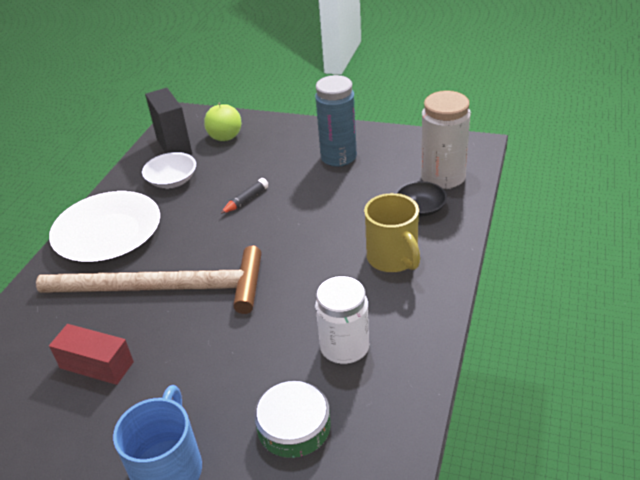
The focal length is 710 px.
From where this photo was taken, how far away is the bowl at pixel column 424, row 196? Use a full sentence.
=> The distance between the lens and the bowl at pixel column 424, row 196 is 44.4 inches.
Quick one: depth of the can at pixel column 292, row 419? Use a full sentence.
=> The depth of the can at pixel column 292, row 419 is 31.1 inches.
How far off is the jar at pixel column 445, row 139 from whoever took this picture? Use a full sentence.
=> Seen from the camera, the jar at pixel column 445, row 139 lies at a depth of 42.4 inches.
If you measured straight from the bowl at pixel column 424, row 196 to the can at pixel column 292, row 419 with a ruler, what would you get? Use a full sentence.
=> Between the bowl at pixel column 424, row 196 and the can at pixel column 292, row 419, the distance is 18.6 inches.
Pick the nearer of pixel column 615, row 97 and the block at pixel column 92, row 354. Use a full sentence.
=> Of pixel column 615, row 97 and the block at pixel column 92, row 354, the camera is closer to the block at pixel column 92, row 354.
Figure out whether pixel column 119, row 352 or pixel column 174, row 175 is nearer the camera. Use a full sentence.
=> Looking at pixel column 174, row 175 and pixel column 119, row 352, what sits nearer the lens is pixel column 119, row 352.
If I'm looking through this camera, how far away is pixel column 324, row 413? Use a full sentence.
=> The camera sees pixel column 324, row 413 at a depth of 31.2 inches.
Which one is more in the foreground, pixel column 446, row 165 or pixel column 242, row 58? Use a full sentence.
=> Of pixel column 446, row 165 and pixel column 242, row 58, the one in front from the camera's view is pixel column 446, row 165.
